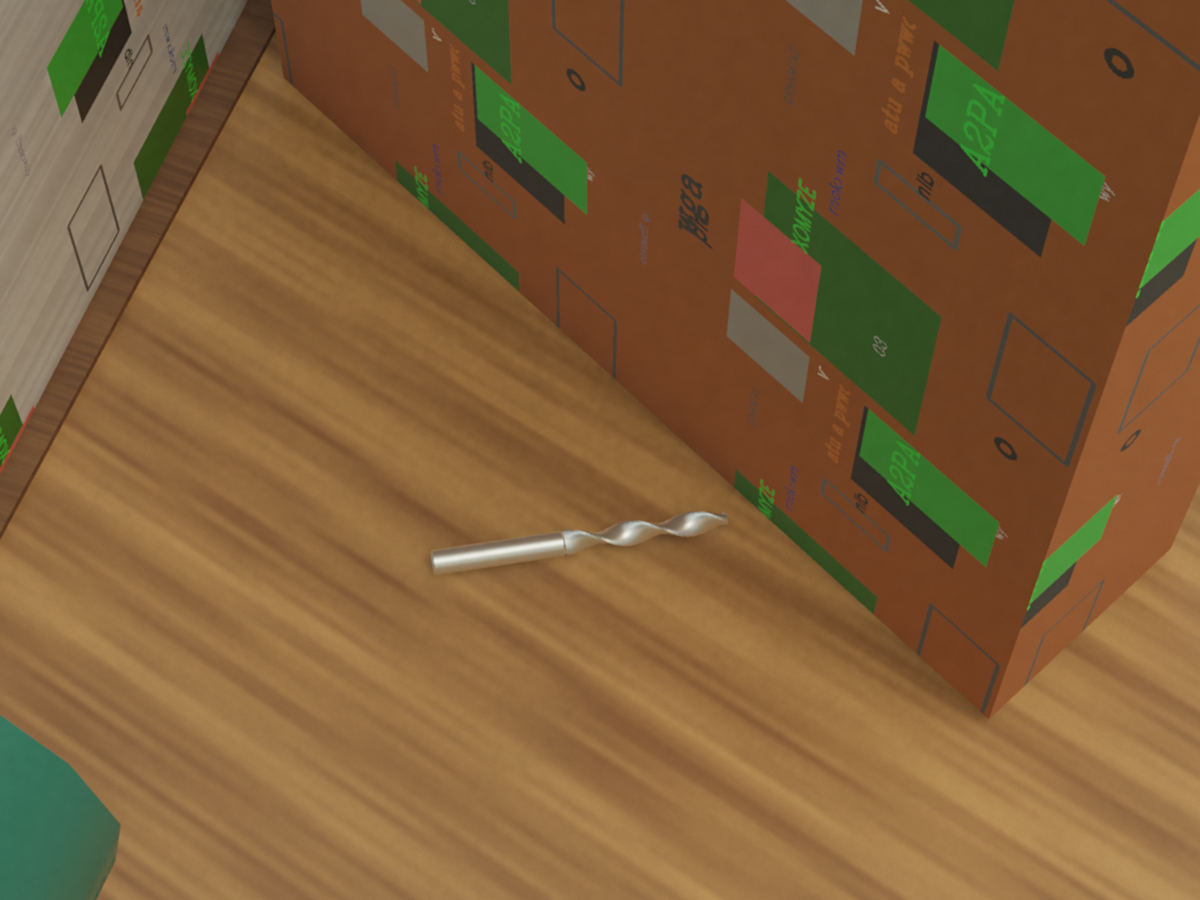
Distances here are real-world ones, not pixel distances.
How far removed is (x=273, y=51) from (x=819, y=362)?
0.176 metres

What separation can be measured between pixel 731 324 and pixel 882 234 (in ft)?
0.221

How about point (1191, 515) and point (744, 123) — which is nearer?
point (744, 123)

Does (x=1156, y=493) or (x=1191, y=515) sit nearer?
(x=1156, y=493)

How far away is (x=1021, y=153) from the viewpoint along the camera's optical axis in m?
0.361

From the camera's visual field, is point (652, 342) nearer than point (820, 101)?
No

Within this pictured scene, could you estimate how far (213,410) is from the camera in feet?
1.722

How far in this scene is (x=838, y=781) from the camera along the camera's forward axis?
1.597 feet

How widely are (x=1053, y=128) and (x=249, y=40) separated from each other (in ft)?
0.856

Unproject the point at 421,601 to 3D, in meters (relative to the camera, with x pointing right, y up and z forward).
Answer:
(-0.035, -0.029, 0.504)

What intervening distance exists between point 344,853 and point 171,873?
0.104 ft

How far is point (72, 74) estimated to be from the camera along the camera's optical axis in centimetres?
49.0

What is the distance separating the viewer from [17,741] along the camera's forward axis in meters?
0.259

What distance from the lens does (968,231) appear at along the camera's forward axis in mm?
385

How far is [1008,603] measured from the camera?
1.490ft

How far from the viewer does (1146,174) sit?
0.341 m

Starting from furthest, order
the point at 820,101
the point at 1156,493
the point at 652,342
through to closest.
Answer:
1. the point at 652,342
2. the point at 1156,493
3. the point at 820,101

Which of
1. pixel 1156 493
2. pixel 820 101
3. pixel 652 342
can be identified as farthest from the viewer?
pixel 652 342

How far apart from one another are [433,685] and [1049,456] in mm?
141

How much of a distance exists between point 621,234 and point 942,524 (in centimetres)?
8.1

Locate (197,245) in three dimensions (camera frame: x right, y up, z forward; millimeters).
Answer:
(-84, 43, 544)

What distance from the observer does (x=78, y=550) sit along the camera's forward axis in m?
0.509

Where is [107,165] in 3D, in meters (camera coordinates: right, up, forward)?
(-0.099, 0.057, 0.521)
